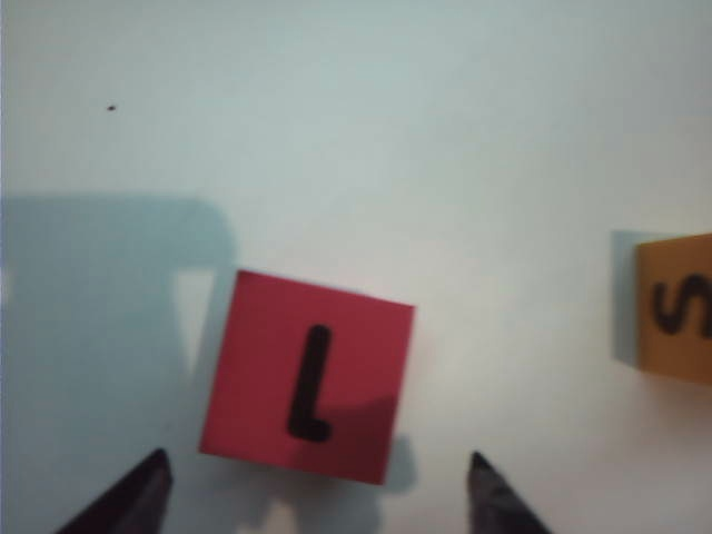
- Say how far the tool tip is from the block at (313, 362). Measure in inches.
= 1.8
